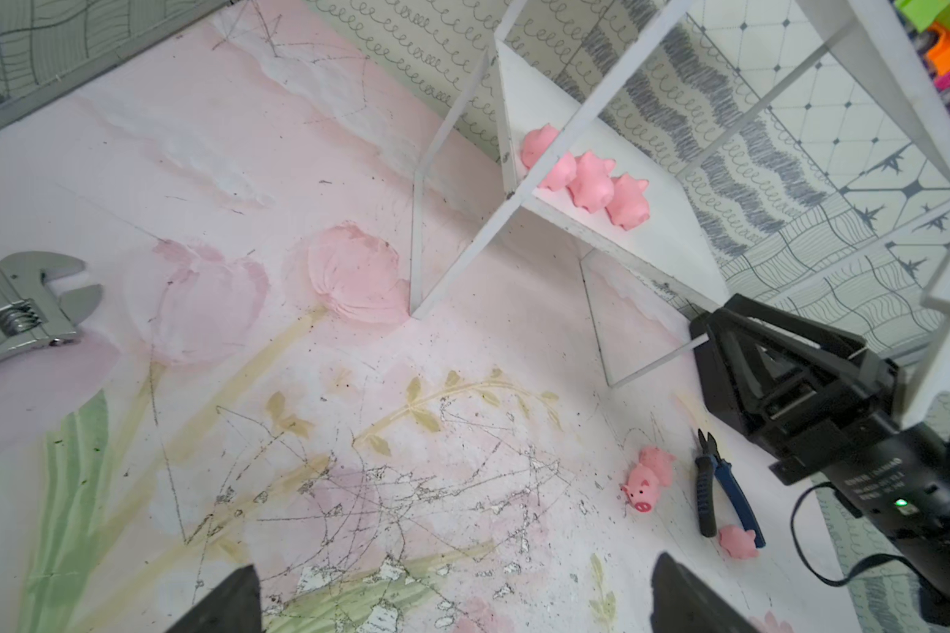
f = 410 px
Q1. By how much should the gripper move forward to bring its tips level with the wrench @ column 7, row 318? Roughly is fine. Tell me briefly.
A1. Approx. 15 cm.

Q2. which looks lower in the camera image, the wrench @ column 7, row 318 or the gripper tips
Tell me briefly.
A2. In the camera image, the gripper tips appear lower than the wrench @ column 7, row 318.

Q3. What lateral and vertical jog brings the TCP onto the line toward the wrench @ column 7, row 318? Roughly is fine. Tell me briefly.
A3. Just 25 cm left and 0 cm up.

